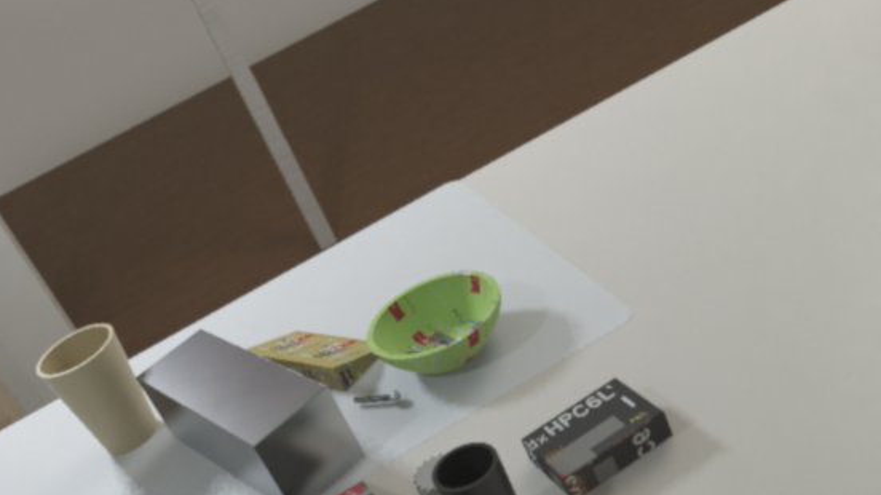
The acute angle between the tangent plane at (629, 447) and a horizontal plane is 89 degrees.
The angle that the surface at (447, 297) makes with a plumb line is 34 degrees.
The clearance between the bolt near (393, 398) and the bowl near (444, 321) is 15 mm.
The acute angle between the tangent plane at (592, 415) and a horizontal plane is 0 degrees.
